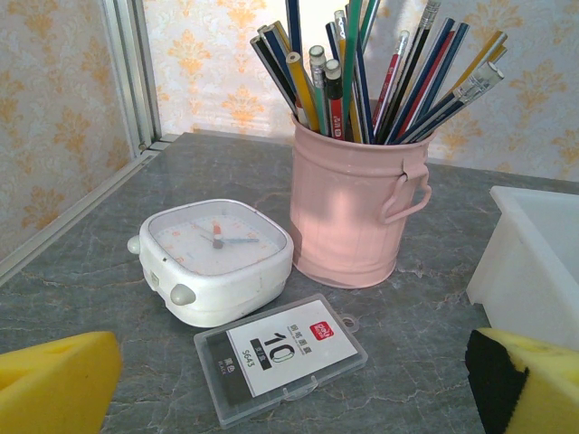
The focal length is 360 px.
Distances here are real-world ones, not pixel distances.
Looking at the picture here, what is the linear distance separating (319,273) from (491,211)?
21.8 centimetres

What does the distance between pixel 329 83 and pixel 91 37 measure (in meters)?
0.372

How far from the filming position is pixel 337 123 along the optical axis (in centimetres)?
19.2

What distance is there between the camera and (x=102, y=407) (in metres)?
0.089

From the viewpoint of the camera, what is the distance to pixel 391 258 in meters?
0.264

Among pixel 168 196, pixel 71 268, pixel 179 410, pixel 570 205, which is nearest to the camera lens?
pixel 179 410

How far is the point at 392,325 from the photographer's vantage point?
0.237 m

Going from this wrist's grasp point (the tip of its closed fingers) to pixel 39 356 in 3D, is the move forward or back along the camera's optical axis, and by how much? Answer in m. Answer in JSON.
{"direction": "back", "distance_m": 0.017}

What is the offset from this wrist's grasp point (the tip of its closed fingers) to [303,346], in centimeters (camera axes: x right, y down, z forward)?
(1.0, 4.1, 11.5)

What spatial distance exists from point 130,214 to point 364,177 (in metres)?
0.224

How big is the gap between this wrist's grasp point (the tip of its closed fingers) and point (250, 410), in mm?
107

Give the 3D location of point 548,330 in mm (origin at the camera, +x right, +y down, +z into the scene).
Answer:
(140, 60, 187)

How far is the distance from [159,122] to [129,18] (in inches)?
5.59

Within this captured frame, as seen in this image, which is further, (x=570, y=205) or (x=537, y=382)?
(x=570, y=205)

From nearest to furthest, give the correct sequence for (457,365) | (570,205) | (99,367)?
1. (99,367)
2. (457,365)
3. (570,205)

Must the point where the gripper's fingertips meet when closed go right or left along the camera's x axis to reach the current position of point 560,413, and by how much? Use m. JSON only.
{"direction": "right", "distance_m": 0.047}

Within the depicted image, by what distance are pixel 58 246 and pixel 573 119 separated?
56.1 cm

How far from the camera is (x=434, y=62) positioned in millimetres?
229

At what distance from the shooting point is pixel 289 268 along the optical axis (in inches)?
9.56

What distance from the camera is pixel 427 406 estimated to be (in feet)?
0.635

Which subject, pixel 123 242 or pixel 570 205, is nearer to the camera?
pixel 570 205

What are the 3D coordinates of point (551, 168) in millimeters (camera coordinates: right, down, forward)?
(342, -63, 452)

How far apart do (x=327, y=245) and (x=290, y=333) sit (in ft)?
0.214

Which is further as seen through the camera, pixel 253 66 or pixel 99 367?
pixel 253 66

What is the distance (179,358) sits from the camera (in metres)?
0.210

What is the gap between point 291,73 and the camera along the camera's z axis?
17.5 centimetres

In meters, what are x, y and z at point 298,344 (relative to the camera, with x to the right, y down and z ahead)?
(0.008, 0.075, 0.210)
